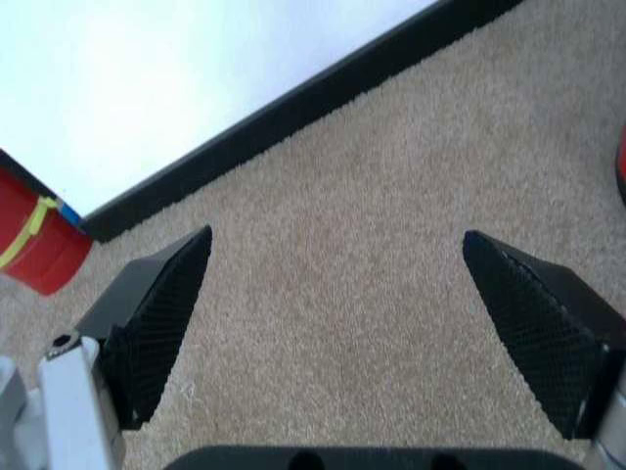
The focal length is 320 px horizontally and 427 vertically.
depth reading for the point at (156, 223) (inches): 19.7
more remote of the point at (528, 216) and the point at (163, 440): point at (163, 440)
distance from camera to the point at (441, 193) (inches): 12.9
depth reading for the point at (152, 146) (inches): 17.5
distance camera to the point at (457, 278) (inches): 11.3
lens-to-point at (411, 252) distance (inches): 12.4
